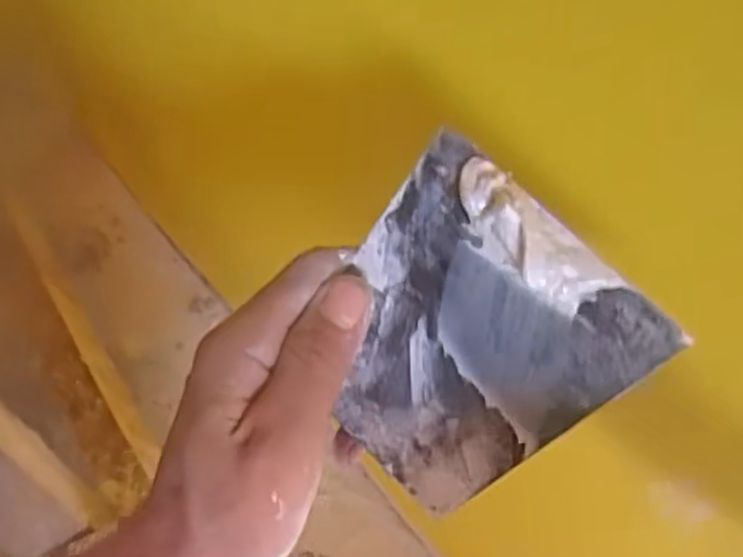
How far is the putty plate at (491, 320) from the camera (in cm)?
24.6
